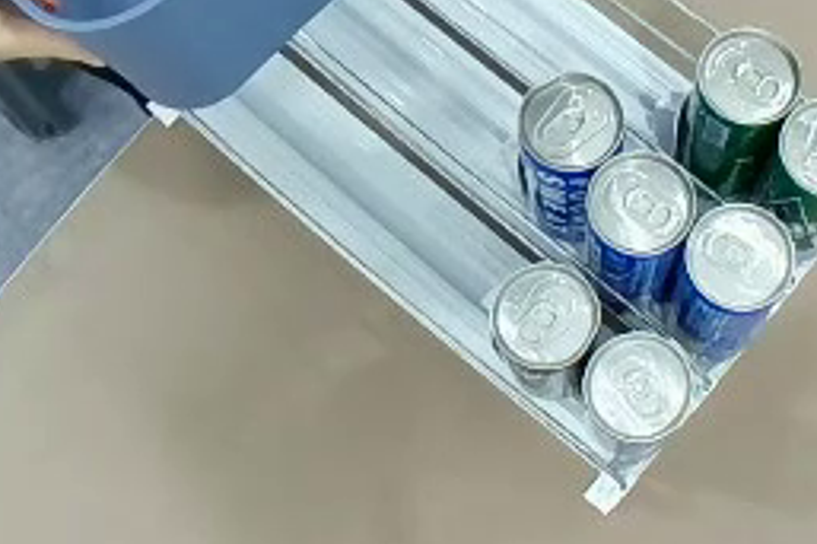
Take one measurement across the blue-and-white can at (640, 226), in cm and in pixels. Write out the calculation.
Real size ≈ 4.7 cm
Endpoints: (589, 205), (683, 244)
Apparent size = √((683 − 589)² + (244 − 205)²) = 102 px
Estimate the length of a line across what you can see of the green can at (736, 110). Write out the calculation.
Real size ≈ 4.4 cm
Endpoints: (694, 91), (778, 130)
Apparent size = √((778 − 694)² + (130 − 91)²) = 93 px
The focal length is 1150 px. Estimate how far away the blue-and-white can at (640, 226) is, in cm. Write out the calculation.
Depth = focal length × real size / apparent size = 1150 × 4.7 / 102 = 53.0 cm
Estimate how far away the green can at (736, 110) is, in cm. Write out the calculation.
Depth = focal length × real size / apparent size = 1150 × 4.4 / 93 = 54.4 cm
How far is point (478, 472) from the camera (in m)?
0.64
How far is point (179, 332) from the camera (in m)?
0.66
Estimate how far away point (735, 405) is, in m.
0.65
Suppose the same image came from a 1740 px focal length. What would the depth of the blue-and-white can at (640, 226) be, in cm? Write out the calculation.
Depth = focal length × real size / apparent size = 1740 × 4.7 / 102 = 80.2 cm
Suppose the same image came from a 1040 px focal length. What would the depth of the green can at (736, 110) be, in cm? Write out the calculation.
Depth = focal length × real size / apparent size = 1040 × 4.4 / 93 = 49.2 cm
